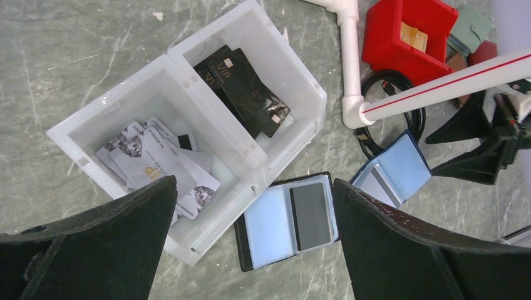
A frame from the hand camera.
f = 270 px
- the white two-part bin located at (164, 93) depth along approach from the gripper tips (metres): 0.164
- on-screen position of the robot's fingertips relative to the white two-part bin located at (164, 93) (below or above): below
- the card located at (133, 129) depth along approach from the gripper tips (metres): 0.124
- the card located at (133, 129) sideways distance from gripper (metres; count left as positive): +0.140
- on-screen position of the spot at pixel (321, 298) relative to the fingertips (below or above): below
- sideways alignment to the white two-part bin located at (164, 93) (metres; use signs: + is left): +0.109
